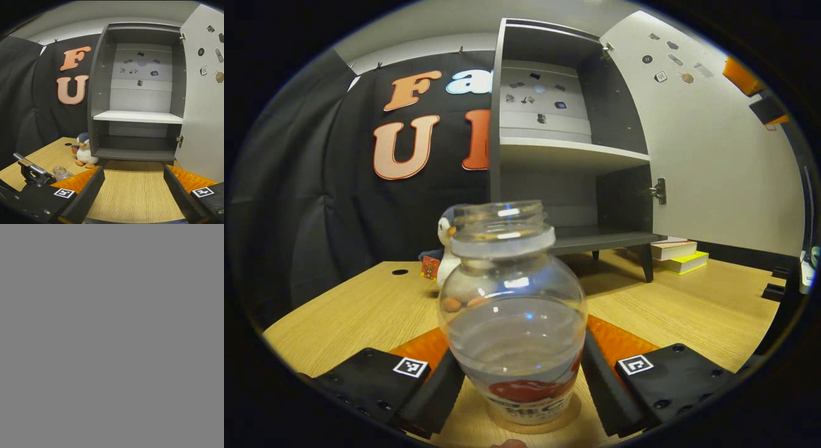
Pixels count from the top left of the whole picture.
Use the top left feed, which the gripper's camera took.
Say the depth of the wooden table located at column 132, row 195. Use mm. 353 millimetres
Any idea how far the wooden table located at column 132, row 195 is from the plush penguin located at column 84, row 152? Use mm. 360 millimetres
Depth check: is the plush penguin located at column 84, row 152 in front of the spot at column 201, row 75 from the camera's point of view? no
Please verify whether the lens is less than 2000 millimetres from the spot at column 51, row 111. yes
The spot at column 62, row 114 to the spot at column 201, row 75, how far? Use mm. 1103 millimetres
